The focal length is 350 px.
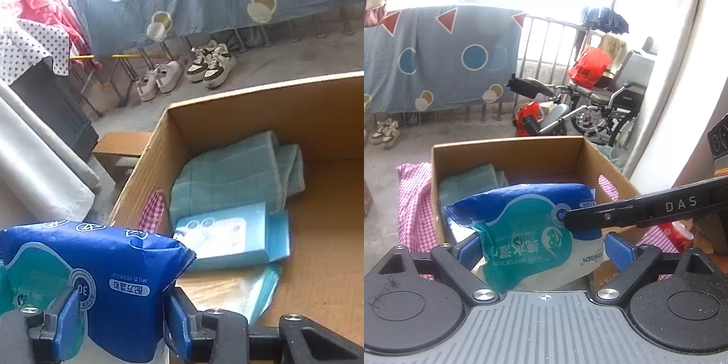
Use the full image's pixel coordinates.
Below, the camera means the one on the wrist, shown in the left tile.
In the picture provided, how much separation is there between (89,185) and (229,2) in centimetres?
110.5

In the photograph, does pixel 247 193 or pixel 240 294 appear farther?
pixel 247 193

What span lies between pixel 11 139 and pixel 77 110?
0.584m

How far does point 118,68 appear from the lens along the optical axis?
6.660 ft

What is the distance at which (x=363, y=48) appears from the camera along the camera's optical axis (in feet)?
4.532

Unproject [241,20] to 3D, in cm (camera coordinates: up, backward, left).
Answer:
(80.6, -163.7, -31.9)

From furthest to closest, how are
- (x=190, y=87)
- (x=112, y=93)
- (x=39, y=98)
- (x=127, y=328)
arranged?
(x=112, y=93)
(x=190, y=87)
(x=39, y=98)
(x=127, y=328)

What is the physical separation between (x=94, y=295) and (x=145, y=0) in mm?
1860

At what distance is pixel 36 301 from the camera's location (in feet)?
0.499

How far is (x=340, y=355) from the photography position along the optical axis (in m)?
0.074

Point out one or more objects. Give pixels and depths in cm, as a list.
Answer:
- folded teal towel (234, 171): 42.2 cm
- light blue tissue pack (229, 237): 36.8 cm

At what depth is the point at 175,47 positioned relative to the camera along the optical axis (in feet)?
6.370

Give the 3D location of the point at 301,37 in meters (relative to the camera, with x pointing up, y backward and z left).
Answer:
(0.739, -1.649, -0.630)

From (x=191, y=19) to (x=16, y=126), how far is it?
3.515ft

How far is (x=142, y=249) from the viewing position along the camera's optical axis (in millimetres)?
127

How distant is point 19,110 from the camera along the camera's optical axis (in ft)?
3.833

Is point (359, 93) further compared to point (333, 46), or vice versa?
point (333, 46)

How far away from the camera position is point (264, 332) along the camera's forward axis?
0.091m
